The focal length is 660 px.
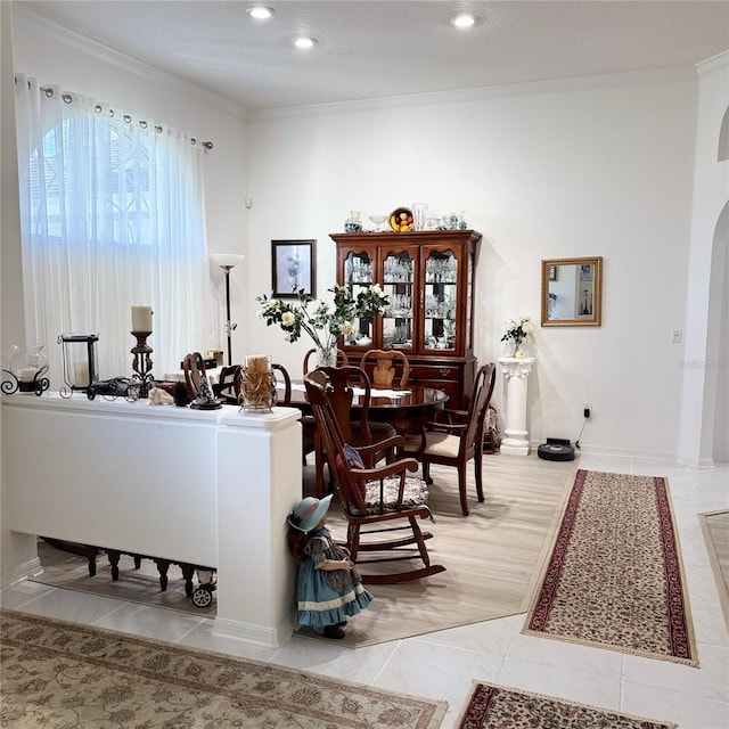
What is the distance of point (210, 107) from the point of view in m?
5.98

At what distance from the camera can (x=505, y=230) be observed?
583 centimetres

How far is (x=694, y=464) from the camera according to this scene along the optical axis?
5.31 meters

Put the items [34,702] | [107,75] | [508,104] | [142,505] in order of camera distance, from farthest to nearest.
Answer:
[508,104] → [107,75] → [142,505] → [34,702]

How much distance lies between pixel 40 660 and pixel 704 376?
16.1 feet

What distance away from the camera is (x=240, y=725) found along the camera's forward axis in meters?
2.09

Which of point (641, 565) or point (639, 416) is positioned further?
point (639, 416)

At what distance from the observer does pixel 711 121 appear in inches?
200

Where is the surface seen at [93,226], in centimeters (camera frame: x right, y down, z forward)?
(-186, -95, 451)

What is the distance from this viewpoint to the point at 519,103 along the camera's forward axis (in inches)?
224

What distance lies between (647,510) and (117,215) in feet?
13.6

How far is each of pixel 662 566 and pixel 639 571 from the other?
15 cm

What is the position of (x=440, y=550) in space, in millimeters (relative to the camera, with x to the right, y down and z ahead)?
(411, 1011, 3572)

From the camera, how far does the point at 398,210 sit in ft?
19.2

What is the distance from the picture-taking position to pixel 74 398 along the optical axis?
3.05 meters

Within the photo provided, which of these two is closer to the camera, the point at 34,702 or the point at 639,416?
the point at 34,702

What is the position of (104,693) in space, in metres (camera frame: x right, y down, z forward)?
(-0.89, 1.13, 2.26)

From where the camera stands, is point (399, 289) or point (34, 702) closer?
point (34, 702)

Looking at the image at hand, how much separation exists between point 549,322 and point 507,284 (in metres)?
0.51

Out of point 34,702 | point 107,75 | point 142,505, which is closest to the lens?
point 34,702

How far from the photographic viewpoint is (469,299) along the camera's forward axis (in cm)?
586

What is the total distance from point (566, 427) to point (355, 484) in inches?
131

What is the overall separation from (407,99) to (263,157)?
1.56m
